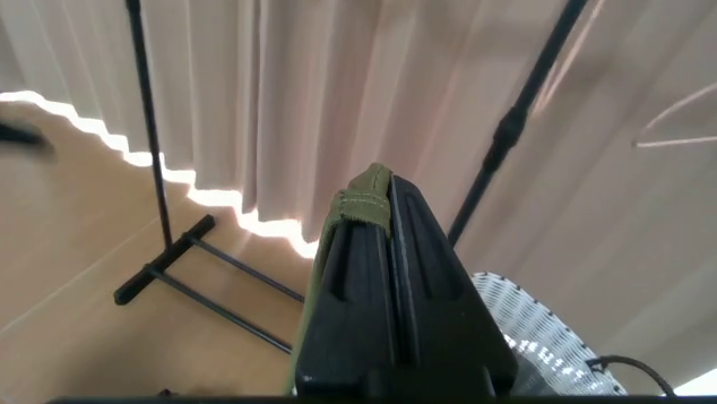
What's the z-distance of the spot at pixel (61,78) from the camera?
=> 1152 millimetres
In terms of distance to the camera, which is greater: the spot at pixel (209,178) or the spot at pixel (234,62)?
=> the spot at pixel (209,178)
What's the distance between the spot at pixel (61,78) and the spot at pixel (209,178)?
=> 567 millimetres
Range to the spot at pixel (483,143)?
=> 870 millimetres
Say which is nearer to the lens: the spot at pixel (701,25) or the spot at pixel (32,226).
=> the spot at pixel (701,25)
